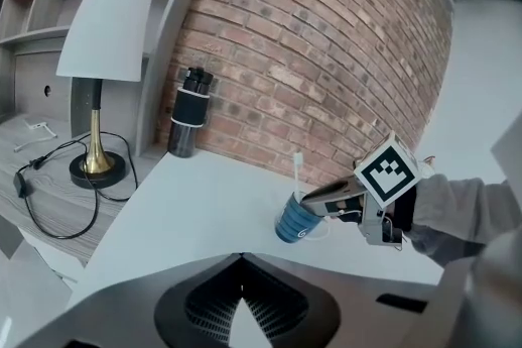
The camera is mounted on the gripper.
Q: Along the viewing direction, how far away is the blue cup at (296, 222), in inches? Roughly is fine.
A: It's roughly 10 inches from the lens.
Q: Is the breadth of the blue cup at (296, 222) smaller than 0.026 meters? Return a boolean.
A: false
